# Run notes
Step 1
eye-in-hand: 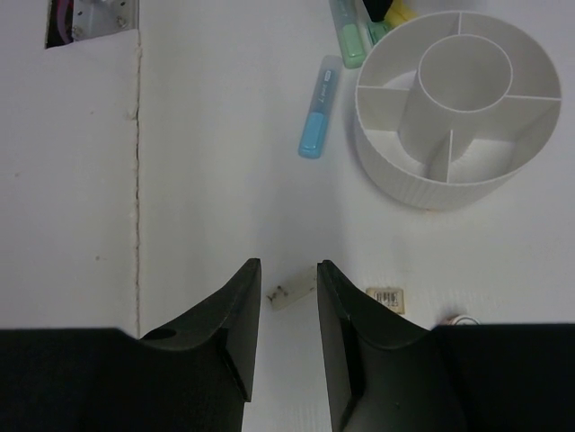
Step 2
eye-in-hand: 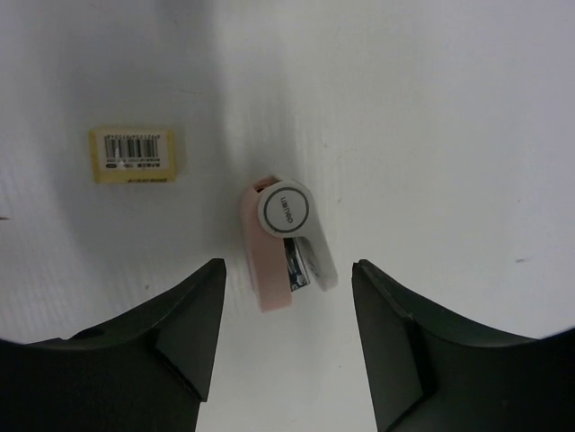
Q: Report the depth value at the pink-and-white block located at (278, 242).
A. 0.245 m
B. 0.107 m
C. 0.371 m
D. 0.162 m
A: D
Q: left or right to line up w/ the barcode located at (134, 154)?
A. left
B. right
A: A
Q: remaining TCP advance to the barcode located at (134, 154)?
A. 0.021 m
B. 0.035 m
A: B
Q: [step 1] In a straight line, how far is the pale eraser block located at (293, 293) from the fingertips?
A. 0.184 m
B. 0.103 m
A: A
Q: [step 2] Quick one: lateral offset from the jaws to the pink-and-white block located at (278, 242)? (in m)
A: 0.004 m to the left
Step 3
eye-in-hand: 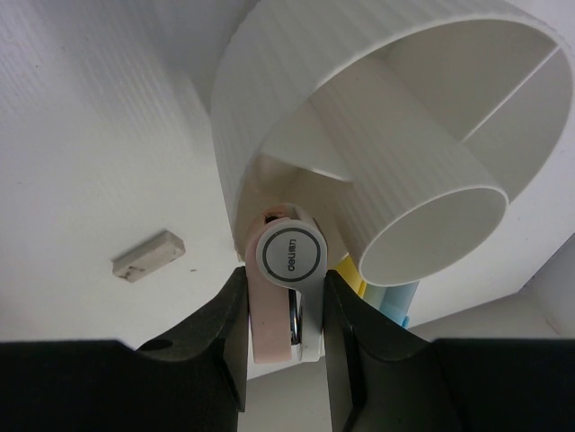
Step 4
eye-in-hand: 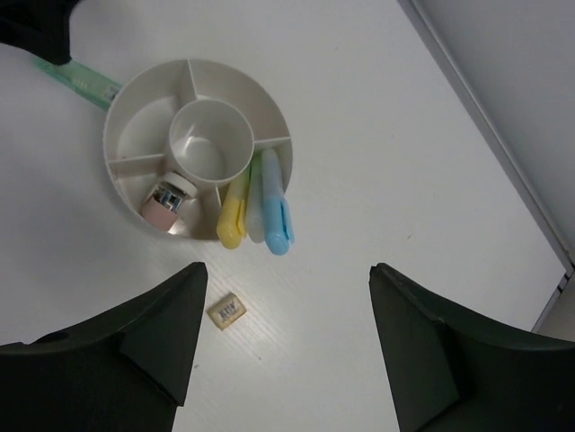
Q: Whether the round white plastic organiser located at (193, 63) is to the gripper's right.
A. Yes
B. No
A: B
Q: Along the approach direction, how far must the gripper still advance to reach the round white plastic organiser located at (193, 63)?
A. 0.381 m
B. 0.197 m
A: B
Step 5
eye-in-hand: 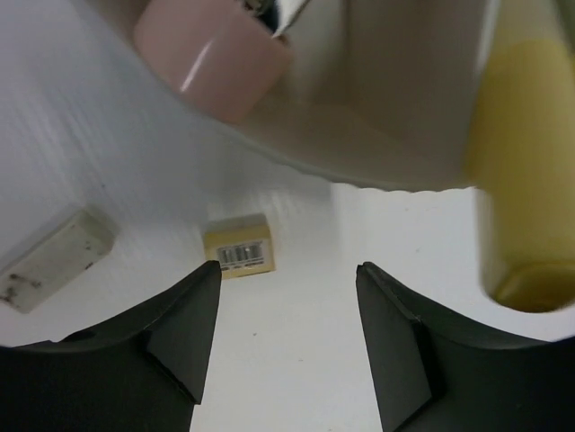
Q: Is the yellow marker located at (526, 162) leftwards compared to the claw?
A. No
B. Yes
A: A
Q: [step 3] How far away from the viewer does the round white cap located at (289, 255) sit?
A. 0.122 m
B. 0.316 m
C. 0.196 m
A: A
